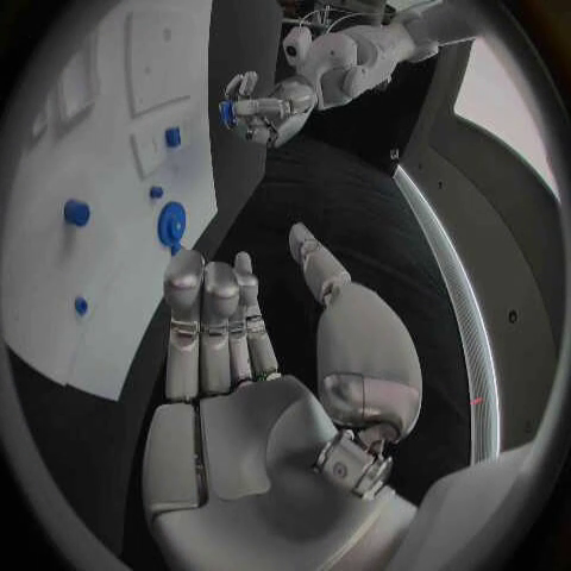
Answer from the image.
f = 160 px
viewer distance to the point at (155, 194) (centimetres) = 16.9
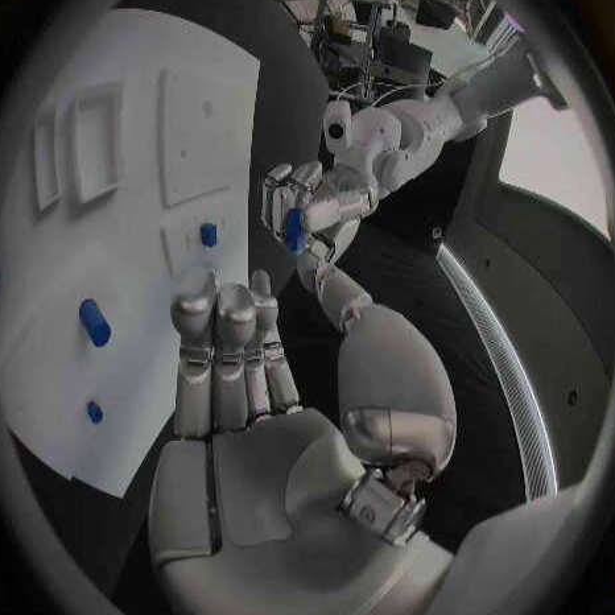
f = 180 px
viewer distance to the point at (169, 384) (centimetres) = 20.4
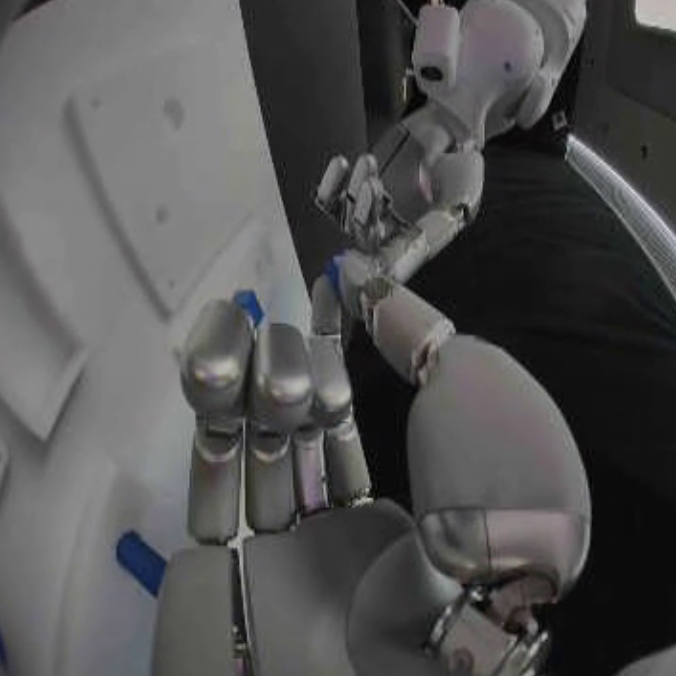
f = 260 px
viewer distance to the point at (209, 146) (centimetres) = 15.4
